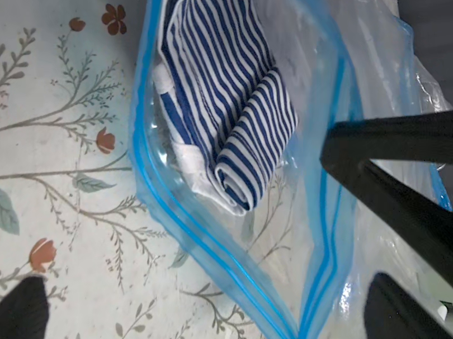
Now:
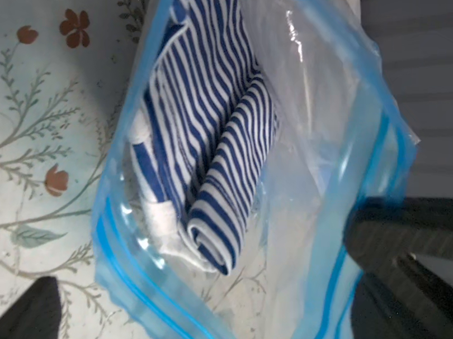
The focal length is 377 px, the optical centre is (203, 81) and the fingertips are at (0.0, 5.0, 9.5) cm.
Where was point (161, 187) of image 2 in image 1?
[187, 133]
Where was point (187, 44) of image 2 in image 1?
[208, 22]
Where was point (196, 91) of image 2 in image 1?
[220, 62]
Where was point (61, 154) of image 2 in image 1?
[108, 120]
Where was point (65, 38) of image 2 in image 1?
[106, 27]
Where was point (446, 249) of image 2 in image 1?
[399, 151]
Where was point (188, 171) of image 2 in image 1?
[214, 126]
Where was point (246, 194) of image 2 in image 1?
[271, 151]
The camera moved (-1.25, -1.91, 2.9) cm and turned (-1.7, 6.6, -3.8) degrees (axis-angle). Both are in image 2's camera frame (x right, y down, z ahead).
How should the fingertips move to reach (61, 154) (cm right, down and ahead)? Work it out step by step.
Same point in image 1: (108, 120)
Lens distortion: small
Without the rotation = (108, 120) rotated by (1.7, -6.6, 3.8) degrees = (58, 102)
Shift in y = 102 - 154 = -52 px
Pixels from centre = 102 - 81 = 21 px
Depth = (focal length · move down - pixels from centre · move ahead) / shift = (377 · (-1.91) - 21 · 2.9) / (-52) = (-720.07 - 60.9) / (-52) = -780.97 / (-52) = 15.0 cm
Right of the camera = (x - centre x) · depth / focal length = (61 - 203) · 15.0 / 377 = -5.6 cm
Down from the camera = (y - centre y) · depth / focal length = (154 - 81) · 15.0 / 377 = 2.9 cm
Offset = (right, down, depth) - fingertips = (-5.6, 2.9, 15.0) - (0.0, 5.0, 9.5) = (-5.6, -2.1, 5.5) cm
Between the fingers? no
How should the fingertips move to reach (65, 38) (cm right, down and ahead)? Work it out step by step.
Same point in image 1: (106, 27)
Lens distortion: small
Without the rotation = (106, 27) rotated by (1.7, -6.6, 3.8) degrees = (62, 5)
Shift in y = 5 - 38 = -33 px
Pixels from centre = 5 - 81 = -76 px
Depth = (focal length · move down - pixels from centre · move ahead) / shift = (377 · (-1.91) - (-76) · 2.9) / (-33) = (-720.07 - (-220.4)) / (-33) = -499.67 / (-33) = 15.1 cm
Right of the camera = (x - centre x) · depth / focal length = (65 - 203) · 15.1 / 377 = -5.5 cm
Down from the camera = (y - centre y) · depth / focal length = (38 - 81) · 15.1 / 377 = -1.7 cm
Offset = (right, down, depth) - fingertips = (-5.5, -1.7, 15.1) - (0.0, 5.0, 9.5) = (-5.5, -6.7, 5.6) cm
Between the fingers? no
